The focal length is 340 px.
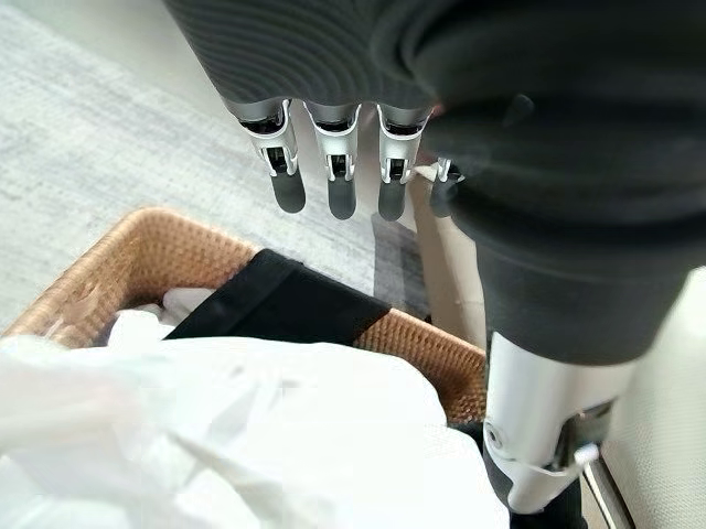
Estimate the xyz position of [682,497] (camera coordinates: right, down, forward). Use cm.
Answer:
(27.1, 18.2, 28.2)

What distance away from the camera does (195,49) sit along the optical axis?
7.3 centimetres

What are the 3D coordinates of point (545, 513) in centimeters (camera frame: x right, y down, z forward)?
(12.9, 16.1, 23.8)

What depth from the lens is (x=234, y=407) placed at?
0.186 m

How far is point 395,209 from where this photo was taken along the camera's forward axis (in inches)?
7.32

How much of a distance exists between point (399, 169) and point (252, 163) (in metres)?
0.806

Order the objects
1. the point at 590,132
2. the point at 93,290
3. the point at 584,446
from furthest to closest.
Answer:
the point at 93,290
the point at 584,446
the point at 590,132

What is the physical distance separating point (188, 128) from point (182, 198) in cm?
28.9

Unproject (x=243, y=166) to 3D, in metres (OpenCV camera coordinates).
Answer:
(-0.286, -0.283, 0.836)

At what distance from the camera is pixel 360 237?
92.0cm

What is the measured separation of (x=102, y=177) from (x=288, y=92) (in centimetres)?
64.9

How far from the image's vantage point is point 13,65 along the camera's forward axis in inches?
24.61

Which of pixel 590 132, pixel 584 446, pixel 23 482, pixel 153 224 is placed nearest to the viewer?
pixel 590 132

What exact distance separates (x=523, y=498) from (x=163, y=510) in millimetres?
145

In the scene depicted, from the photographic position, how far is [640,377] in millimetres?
363

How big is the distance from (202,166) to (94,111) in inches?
8.22

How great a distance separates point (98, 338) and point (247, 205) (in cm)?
54.0

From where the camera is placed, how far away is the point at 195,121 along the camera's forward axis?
0.857 m

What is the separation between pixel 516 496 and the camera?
8.7 cm

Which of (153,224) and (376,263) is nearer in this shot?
(153,224)

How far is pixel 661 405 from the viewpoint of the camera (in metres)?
0.336

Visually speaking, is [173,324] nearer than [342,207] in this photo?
No

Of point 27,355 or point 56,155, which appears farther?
point 56,155
